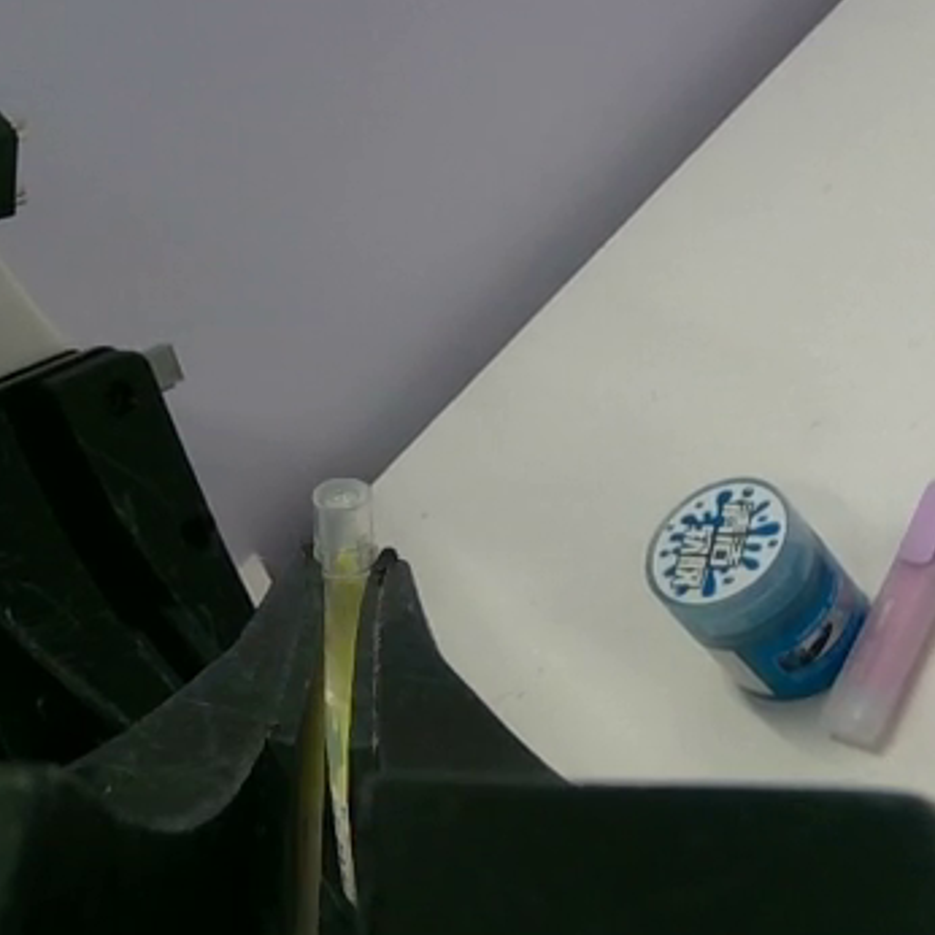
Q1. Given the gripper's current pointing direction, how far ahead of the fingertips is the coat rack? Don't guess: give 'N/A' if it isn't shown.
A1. N/A

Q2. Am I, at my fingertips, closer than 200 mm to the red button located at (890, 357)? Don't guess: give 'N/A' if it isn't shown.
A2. N/A

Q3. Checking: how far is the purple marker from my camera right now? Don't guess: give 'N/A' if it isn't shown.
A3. Maybe 406 mm.

